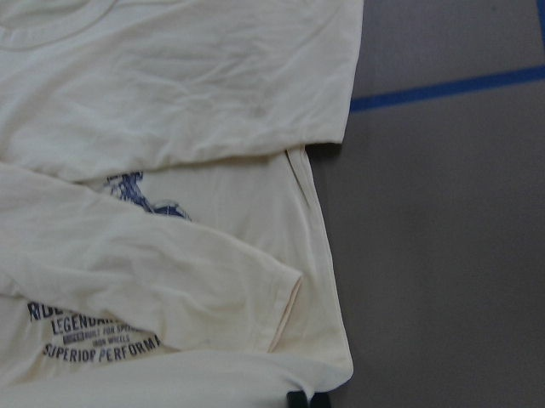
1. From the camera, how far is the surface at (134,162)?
About 31.7 cm.
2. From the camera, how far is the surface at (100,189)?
About 32.1 cm.
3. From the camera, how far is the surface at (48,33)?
About 33.2 cm.
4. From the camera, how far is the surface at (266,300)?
About 28.8 cm.
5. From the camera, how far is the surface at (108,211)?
About 31.8 cm.
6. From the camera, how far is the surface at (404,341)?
About 28.5 cm.
